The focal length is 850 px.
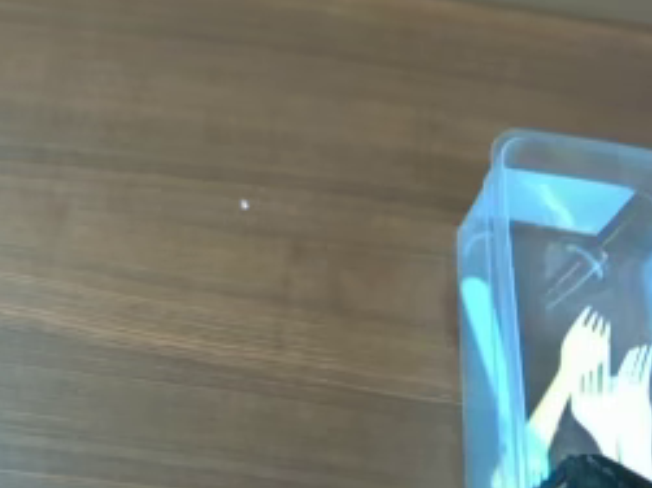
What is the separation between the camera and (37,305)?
21.53 inches

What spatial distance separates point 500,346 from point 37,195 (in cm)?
32.8

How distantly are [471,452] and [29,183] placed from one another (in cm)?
35.2

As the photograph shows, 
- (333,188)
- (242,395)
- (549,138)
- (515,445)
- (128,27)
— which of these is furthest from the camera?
(128,27)

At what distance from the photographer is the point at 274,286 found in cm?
58.7

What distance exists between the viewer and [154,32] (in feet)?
2.270

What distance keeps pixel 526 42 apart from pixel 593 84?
0.064m

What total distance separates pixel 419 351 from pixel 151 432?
7.26 inches

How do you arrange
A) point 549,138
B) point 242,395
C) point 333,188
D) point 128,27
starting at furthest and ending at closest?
point 128,27
point 333,188
point 549,138
point 242,395

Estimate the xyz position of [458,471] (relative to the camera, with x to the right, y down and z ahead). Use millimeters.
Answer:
(77, 138, 547)

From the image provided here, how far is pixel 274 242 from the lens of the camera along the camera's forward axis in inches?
23.86

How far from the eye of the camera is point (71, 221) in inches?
23.01

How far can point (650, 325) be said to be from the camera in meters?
0.625

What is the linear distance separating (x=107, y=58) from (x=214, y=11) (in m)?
0.106

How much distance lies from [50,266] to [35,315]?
0.126 feet

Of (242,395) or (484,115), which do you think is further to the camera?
(484,115)

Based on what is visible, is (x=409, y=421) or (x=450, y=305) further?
(x=450, y=305)

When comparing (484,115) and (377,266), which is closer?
(377,266)

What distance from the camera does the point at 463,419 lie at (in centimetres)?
56.5

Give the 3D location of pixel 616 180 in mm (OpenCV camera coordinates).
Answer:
(188, -43, 602)

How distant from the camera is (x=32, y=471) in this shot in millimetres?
493

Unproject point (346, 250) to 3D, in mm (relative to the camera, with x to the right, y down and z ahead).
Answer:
(12, 4, 613)

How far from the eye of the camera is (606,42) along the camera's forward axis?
76.6 centimetres
